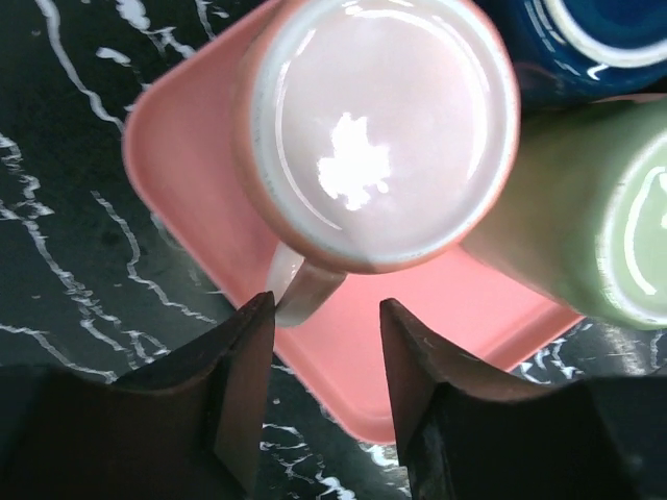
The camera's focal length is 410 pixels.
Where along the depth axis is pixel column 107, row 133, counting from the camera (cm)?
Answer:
Close to 17.4 cm.
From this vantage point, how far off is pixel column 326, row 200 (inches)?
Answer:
The camera is 4.1 in from pixel column 326, row 200.
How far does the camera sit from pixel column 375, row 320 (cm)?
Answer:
That's 21.6 cm.
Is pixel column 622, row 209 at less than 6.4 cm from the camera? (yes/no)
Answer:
no
